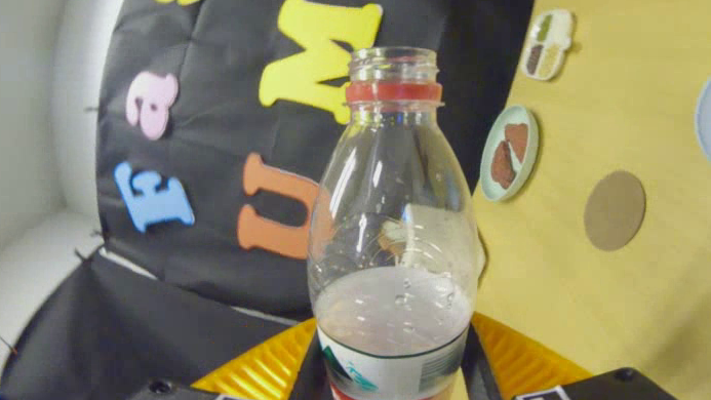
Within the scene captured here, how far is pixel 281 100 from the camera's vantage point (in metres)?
0.830

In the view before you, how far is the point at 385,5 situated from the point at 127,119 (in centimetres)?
93.3

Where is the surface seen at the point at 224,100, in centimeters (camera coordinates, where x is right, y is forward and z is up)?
(-38.3, 85.1, 31.7)

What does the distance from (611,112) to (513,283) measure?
36.0 centimetres

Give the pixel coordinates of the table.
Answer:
(707, 284)

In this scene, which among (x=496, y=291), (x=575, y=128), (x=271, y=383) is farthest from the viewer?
(x=496, y=291)

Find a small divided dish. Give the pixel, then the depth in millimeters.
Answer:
(547, 44), 500 millimeters

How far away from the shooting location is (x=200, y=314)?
3.192 ft

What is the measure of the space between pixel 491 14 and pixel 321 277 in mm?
890

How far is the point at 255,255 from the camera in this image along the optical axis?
96.2 cm

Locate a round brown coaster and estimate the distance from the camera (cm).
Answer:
(614,210), 30.4 cm

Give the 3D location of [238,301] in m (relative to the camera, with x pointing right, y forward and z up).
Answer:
(-0.389, 0.993, -0.384)

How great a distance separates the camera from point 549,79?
1.679 feet

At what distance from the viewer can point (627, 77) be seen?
291 mm

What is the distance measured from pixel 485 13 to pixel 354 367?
908mm

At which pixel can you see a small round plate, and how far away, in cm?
[511, 153], 60.7 cm

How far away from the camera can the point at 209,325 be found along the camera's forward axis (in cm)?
93.9

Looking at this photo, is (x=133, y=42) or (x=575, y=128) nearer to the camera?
(x=575, y=128)

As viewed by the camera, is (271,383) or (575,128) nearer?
(271,383)

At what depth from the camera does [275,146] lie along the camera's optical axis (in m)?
0.868

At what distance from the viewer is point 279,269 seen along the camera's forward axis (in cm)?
95.8
